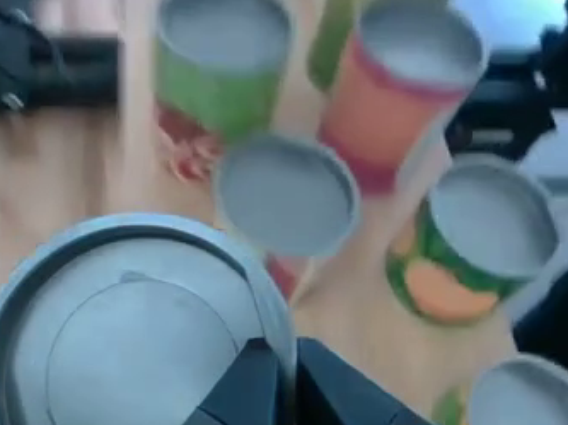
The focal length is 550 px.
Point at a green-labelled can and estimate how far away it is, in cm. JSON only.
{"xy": [224, 21], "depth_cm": 24.6}
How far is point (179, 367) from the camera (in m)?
0.12
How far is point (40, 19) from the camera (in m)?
0.53
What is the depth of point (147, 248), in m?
0.12
